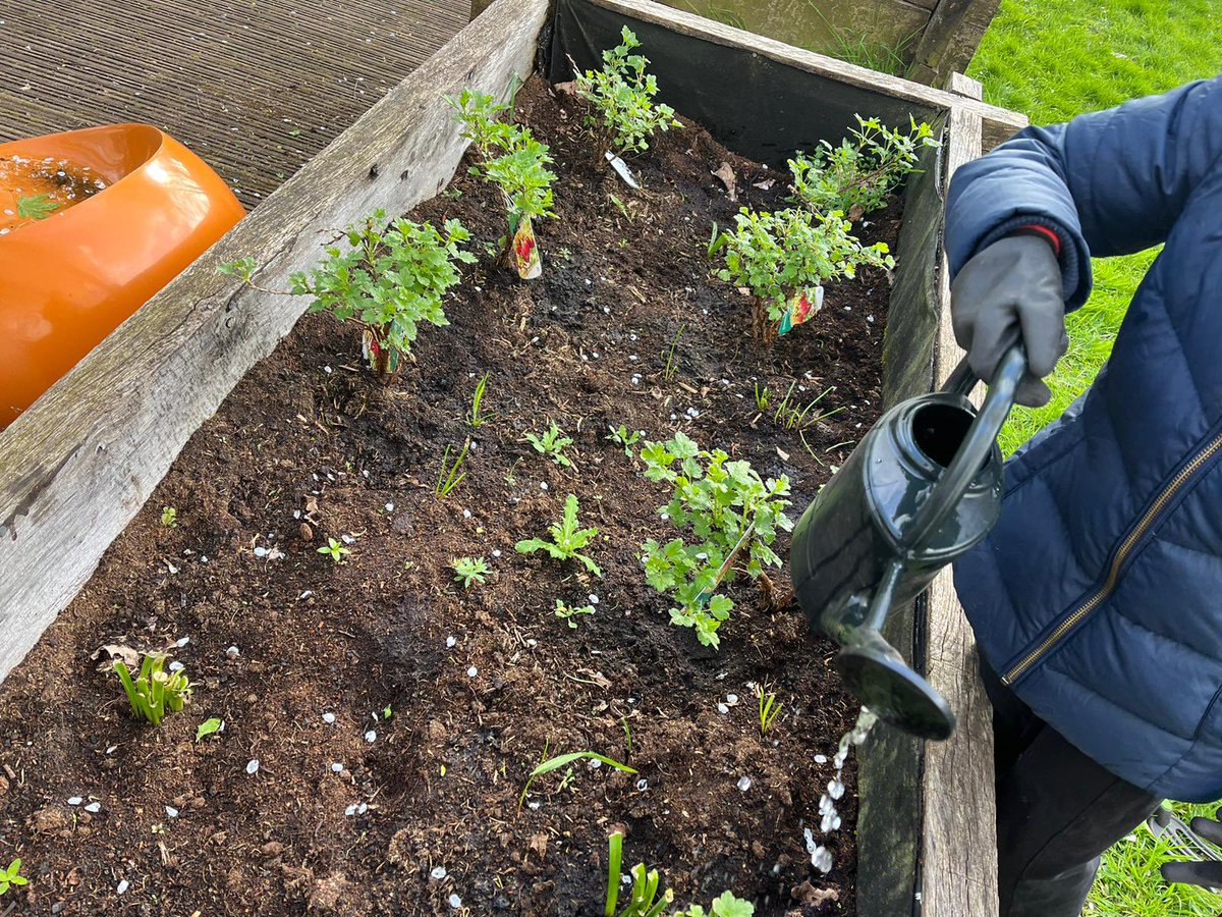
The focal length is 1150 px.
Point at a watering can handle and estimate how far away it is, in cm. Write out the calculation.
Location: (970, 441)
Edges: (914, 549), (1016, 343)
Size in the image = √((1016 - 914)² + (549 - 343)²) = 230 px
True size ≈ 17.5 cm
Distance = focal length × true size / size in the image = 1150 × 17.5 / 230 = 87.5 cm
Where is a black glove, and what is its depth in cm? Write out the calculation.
Location: (1012, 311)
Edges: (1003, 238), (1022, 403)
Size in the image = √((1022 - 1003)² + (403 - 238)²) = 166 px
True size ≈ 14.7 cm
Distance = focal length × true size / size in the image = 1150 × 14.7 / 166 = 101.8 cm
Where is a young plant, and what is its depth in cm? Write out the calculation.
Location: (716, 531)
Edges: (709, 643), (714, 450)
Size in the image = √((714 - 709)² + (643 - 450)²) = 193 px
True size ≈ 21.8 cm
Distance = focal length × true size / size in the image = 1150 × 21.8 / 193 = 129.9 cm
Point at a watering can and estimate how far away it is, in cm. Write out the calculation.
Location: (903, 533)
Edges: (851, 691), (965, 361)
Size in the image = √((965 - 851)² + (691 - 361)²) = 349 px
True size ≈ 29.0 cm
Distance = focal length × true size / size in the image = 1150 × 29.0 / 349 = 95.6 cm
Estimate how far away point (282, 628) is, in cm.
134.5
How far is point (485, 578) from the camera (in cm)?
143.0
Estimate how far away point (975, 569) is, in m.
1.27
